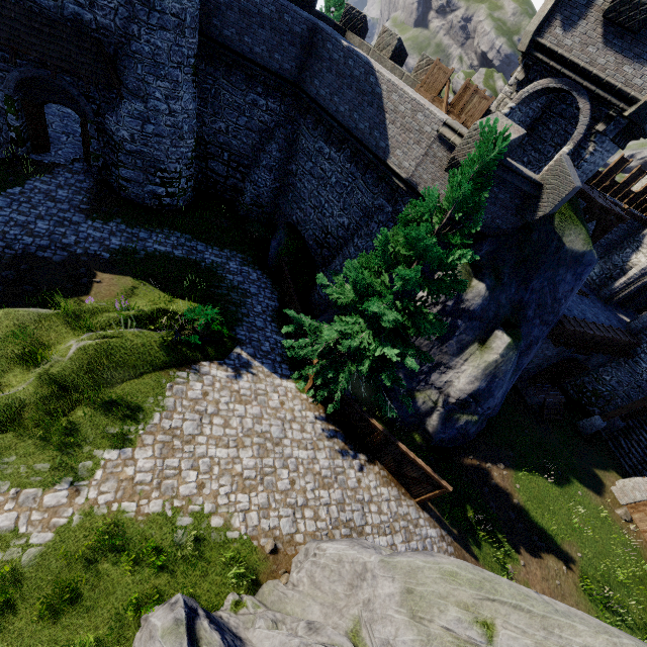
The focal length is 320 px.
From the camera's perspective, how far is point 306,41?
607 inches

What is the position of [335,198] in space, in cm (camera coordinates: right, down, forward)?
(64, -683, 1770)

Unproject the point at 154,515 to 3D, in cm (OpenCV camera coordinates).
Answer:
(-407, 461, 778)

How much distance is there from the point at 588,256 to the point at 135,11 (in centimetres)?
2206

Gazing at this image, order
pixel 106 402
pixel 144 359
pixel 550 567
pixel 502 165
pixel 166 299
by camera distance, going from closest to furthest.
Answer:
pixel 106 402 → pixel 144 359 → pixel 502 165 → pixel 166 299 → pixel 550 567

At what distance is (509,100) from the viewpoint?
14.6m

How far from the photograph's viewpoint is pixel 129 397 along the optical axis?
30.1 ft

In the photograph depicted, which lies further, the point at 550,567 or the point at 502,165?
the point at 550,567

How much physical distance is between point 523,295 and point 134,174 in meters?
20.3

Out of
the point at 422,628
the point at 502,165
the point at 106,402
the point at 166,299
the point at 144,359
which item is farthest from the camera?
the point at 166,299

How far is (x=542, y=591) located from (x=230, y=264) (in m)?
21.1

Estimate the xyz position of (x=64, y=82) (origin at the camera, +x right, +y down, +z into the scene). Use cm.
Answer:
(-1164, -1082, 1452)

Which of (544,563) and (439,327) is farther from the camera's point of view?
(544,563)

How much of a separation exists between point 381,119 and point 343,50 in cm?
373

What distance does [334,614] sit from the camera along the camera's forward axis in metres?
6.62

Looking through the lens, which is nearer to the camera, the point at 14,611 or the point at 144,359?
the point at 14,611

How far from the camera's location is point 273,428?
11.0m

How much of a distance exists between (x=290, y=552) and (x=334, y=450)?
12.3 ft

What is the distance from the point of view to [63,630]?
6109mm

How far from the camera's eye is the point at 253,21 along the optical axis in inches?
593

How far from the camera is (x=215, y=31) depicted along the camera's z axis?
1542 centimetres

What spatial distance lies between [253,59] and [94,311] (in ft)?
47.4

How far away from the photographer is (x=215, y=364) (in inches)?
453
